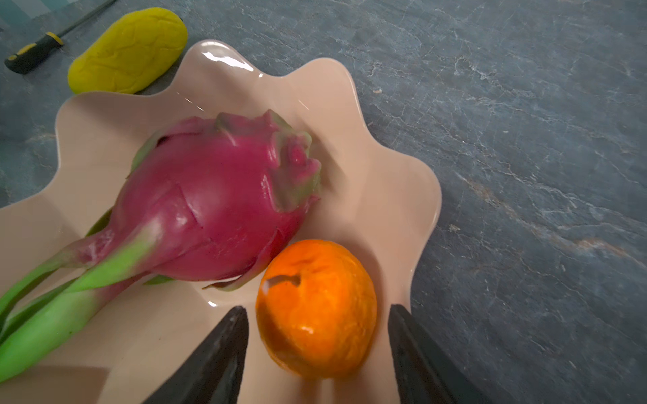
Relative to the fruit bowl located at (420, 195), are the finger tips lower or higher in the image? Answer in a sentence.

The finger tips are lower in the image.

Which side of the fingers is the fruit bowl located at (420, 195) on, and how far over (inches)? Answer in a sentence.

Taken left-right from the claw, the fruit bowl located at (420, 195) is located 2.2 inches right.

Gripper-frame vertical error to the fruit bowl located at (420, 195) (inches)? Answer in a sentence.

The up/down move of the end effector in its own frame that lines it up with the fruit bowl located at (420, 195) is 1.3 inches up.

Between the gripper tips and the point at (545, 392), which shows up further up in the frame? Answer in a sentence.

The gripper tips are further up in the frame.

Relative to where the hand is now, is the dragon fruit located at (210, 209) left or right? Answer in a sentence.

With the gripper as reference, the dragon fruit located at (210, 209) sits to the left.

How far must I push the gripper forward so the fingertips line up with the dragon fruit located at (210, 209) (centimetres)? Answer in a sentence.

The forward offset of the dragon fruit located at (210, 209) from the gripper's fingertips along the gripper's pointing direction is 2.4 centimetres.

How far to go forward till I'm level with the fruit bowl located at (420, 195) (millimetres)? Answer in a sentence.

Ignoring sideways offset, the fruit bowl located at (420, 195) is ahead of the fingertips along the gripper's pointing direction by 43 millimetres.

